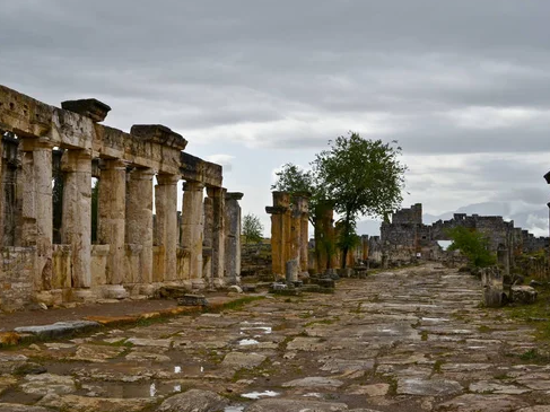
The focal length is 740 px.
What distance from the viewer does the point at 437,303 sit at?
18.5 m

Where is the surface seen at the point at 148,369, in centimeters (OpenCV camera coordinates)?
(-128, 165, 745)

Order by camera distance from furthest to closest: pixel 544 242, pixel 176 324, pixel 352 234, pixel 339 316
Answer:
pixel 544 242, pixel 352 234, pixel 339 316, pixel 176 324

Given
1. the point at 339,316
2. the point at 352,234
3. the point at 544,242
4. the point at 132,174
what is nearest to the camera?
the point at 339,316

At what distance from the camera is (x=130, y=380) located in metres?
6.82

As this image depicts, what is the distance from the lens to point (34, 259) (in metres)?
13.1

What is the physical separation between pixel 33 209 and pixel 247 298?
6297 millimetres

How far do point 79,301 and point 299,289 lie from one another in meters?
9.15

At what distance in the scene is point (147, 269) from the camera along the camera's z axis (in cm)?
1756

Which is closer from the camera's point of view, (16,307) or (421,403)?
(421,403)

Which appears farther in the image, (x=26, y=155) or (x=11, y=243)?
(x=11, y=243)

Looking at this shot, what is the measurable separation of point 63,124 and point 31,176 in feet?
3.97

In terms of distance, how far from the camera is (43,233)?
13.6 metres

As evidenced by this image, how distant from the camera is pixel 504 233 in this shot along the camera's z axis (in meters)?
64.8

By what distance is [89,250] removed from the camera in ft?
49.3

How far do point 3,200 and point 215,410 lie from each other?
1636cm

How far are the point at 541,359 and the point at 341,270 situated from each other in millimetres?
28906

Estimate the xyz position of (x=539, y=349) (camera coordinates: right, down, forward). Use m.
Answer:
(3.15, 1.71, 8.96)

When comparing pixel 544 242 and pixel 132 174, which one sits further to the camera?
pixel 544 242

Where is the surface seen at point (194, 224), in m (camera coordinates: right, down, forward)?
(-2.25, 0.51, 20.78)

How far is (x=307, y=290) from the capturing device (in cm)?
2342

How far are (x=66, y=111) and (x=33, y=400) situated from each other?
9371 mm

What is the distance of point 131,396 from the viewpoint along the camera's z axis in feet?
20.1
